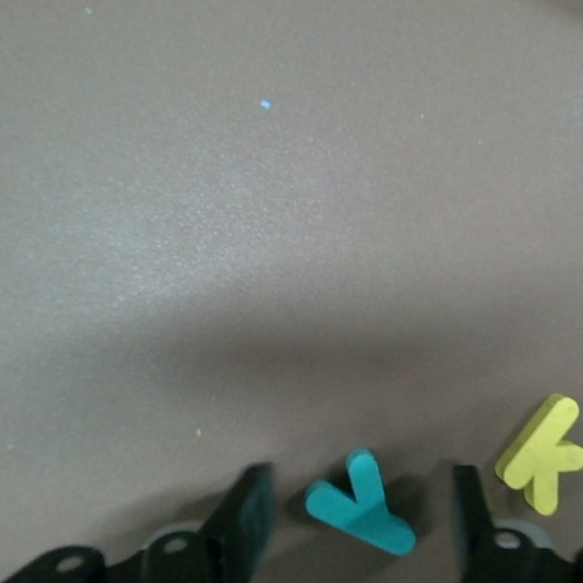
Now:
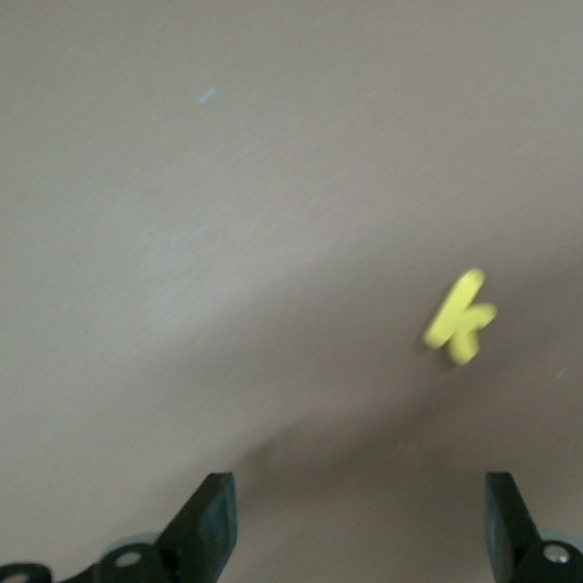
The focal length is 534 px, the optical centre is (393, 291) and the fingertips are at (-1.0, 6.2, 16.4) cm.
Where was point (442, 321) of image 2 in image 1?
[522, 455]
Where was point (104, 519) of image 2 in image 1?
out of view
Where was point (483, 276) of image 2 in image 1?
[578, 410]
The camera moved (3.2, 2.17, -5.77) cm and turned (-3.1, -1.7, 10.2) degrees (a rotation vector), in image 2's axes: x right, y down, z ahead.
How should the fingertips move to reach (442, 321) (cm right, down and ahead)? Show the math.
Same point in image 1: (522, 455)
Lens distortion: small
With the camera's turn undone = (522, 455) rotated by (3.1, 1.7, -10.2) degrees = (561, 399)
Parallax in x = 561 − 442 = 119 px
Pixels from centre = 561 − 393 = 168 px
Depth = (focal length × move right − pixels from centre × move ahead) ÷ parallax = (534 × 3.2 − 168 × (-5.77)) ÷ 119 = (1708.8 − (-969.36)) ÷ 119 = 2678.16 ÷ 119 = 22.5 cm
Right of the camera = (x − centre x) × depth ÷ focal length = (442 − 393) × 22.5 ÷ 534 = 2.1 cm
Down from the camera = (y − centre y) × depth ÷ focal length = (321 − 291) × 22.5 ÷ 534 = 1.3 cm
From the fingertips = (right, down, depth) − fingertips = (2.1, 1.3, 22.5) − (-1.0, 6.2, 16.4) = (3.1, -4.9, 6.1) cm
Between the fingers? no
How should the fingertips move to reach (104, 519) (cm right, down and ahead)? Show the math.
Same point in image 1: out of view, so can't triangulate
Estimated depth ≈ 20.6 cm
Right of the camera ≈ -11.3 cm
Down from the camera ≈ 8.9 cm
From the fingertips = (right, down, depth) − fingertips = (-11.3, 8.9, 20.6) − (-1.0, 6.2, 16.4) = (-10.3, 2.7, 4.2) cm
Between the fingers? no
